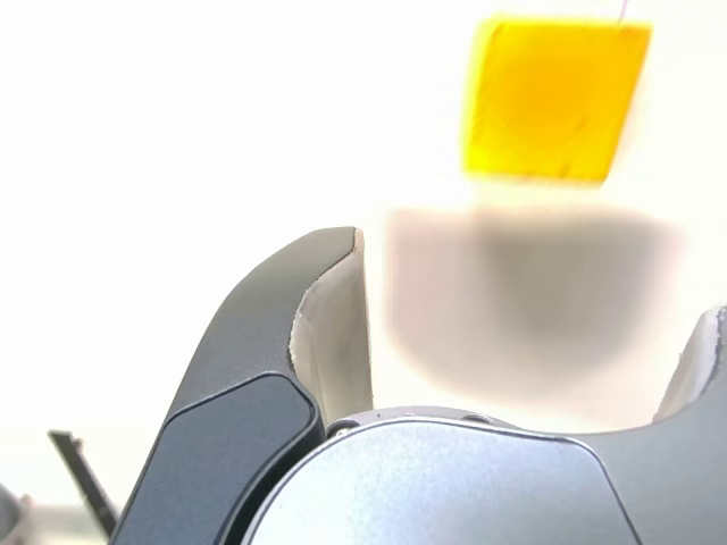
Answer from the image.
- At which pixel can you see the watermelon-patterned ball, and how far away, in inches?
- I don't see the watermelon-patterned ball anywhere in the frame.
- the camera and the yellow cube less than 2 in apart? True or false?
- false
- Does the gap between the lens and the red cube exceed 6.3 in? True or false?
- This photo doesn't show any red cube.
